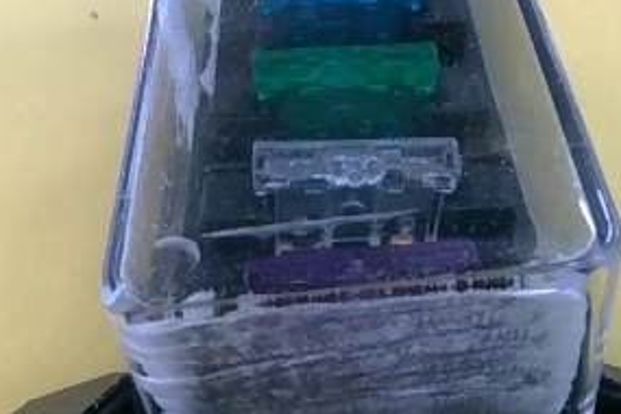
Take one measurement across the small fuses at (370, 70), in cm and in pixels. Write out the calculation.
True size ≈ 2.0 cm
Opposite edges: (255, 75), (436, 68)
Size in the image = √((436 - 255)² + (75 - 68)²) = 181 px
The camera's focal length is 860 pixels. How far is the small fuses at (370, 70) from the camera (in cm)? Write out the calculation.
Distance from the camera = focal length × true size / size in the image = 860 × 2.0 / 181 = 9.5 cm
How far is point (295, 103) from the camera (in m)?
0.093
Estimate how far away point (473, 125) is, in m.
0.086
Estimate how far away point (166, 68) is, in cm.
10.0
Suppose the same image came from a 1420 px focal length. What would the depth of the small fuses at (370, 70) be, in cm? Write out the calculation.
Distance from the camera = focal length × true size / size in the image = 1420 × 2.0 / 181 = 15.7 cm
